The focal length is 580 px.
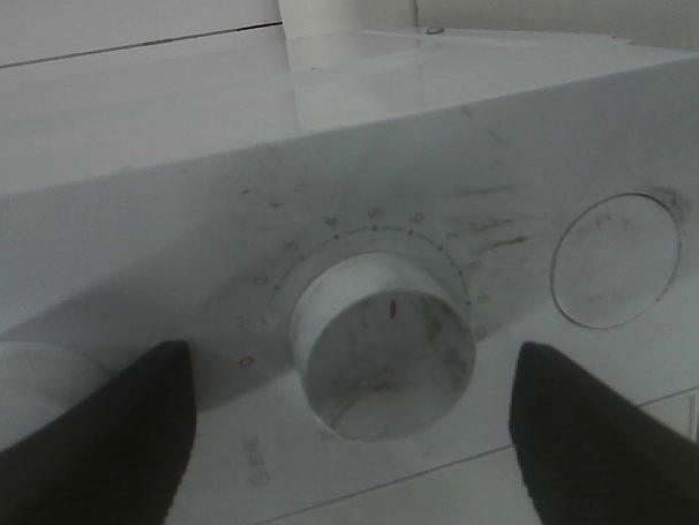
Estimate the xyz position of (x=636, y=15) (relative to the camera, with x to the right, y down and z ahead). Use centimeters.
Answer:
(9.0, -7.7, 17.9)

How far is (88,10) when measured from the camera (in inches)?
29.00

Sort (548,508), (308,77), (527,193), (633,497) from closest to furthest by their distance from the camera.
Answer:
1. (633,497)
2. (548,508)
3. (527,193)
4. (308,77)

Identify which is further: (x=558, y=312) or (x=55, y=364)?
(x=558, y=312)

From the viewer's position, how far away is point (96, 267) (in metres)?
0.11

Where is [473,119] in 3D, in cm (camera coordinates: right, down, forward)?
(2.6, -3.0, 11.9)

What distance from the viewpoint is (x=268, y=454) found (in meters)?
0.14

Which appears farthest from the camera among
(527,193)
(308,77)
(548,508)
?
(308,77)

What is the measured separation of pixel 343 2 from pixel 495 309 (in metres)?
0.45

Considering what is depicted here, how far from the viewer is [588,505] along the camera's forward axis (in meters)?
0.09

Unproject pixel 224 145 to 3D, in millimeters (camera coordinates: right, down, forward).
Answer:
(-25, -23, 112)

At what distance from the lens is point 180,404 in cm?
11.6

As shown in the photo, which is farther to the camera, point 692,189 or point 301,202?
point 692,189

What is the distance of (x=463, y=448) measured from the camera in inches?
5.97

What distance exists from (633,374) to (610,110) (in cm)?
7.3

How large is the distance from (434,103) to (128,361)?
0.08 m

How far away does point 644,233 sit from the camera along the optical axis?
140 millimetres

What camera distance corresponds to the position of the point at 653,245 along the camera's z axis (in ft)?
0.47

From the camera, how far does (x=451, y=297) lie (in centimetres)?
13.3

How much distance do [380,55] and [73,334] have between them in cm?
15.6

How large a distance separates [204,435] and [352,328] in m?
0.05

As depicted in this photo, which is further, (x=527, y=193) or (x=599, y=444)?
(x=527, y=193)

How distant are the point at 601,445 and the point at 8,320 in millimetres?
106
